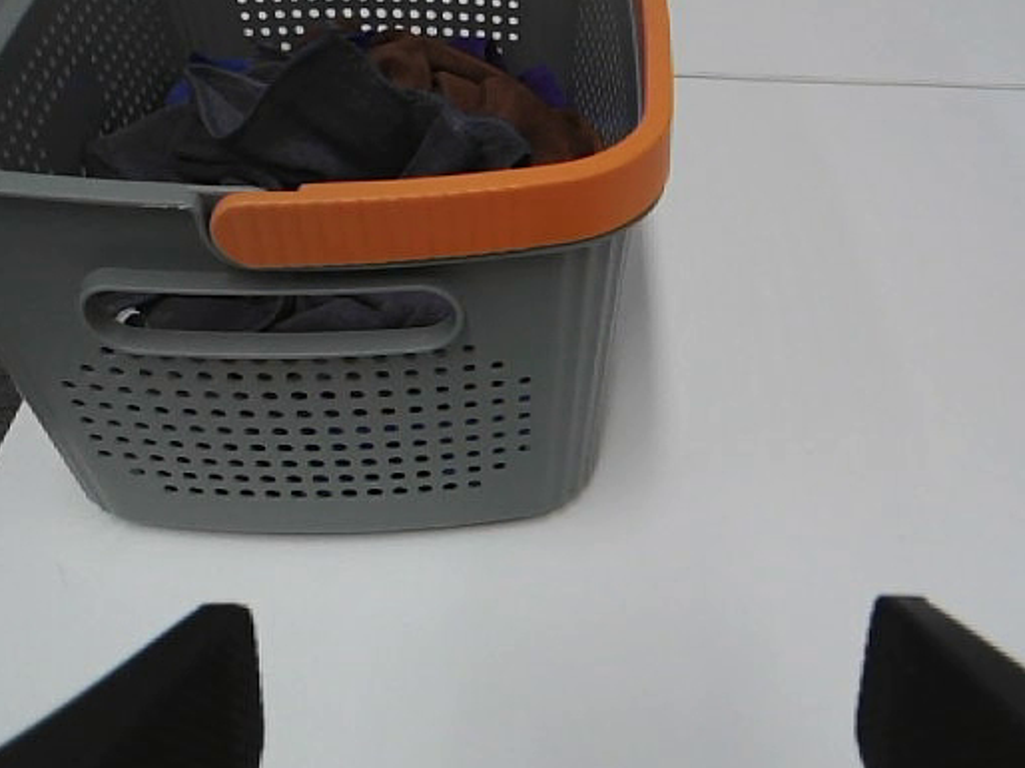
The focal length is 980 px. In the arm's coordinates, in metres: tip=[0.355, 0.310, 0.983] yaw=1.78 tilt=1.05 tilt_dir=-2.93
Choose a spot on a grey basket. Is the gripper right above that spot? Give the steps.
Grey basket: at (326, 425)
Going straight down, the gripper lands: below the image
Error right in the image ≈ -0.083 m
Error up in the image ≈ 0.178 m
Image right, in the arm's axes = (cos(yaw), sin(yaw)) = (cos(1.78), sin(1.78)) = (-0.208, 0.978)
Image up, in the arm's axes = (-sin(yaw), cos(yaw)) = (-0.978, -0.208)
Move = error right * image right + error up * image up = -0.083 * (-0.208, 0.978) + 0.178 * (-0.978, -0.208) = (-0.157, -0.118) m
Target = tip + move = (0.355, 0.310) + (-0.157, -0.118) = (0.198, 0.192) m
Length of the move = sqrt((-0.157)^2 + (-0.118)^2) = 0.196 m
Lined up (within 0.02 m)? 0.196 >= 0.02, so no
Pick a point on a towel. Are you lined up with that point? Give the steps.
Towel: at (314, 112)
Going straight down, the gripper lands: below the image
Error right in the image ≈ -0.103 m
Error up in the image ≈ 0.322 m
Image right, in the arm's axes = (cos(yaw), sin(yaw)) = (cos(1.78), sin(1.78)) = (-0.208, 0.978)
Image up, in the arm's axes = (-sin(yaw), cos(yaw)) = (-0.978, -0.208)
Move = error right * image right + error up * image up = -0.103 * (-0.208, 0.978) + 0.322 * (-0.978, -0.208) = (-0.293, -0.168) m
Target = tip + move = (0.355, 0.310) + (-0.293, -0.168) = (0.062, 0.142) m
Length of the move = sqrt((-0.293)^2 + (-0.168)^2) = 0.338 m
Lined up (within 0.02 m)? 0.338 >= 0.02, so no
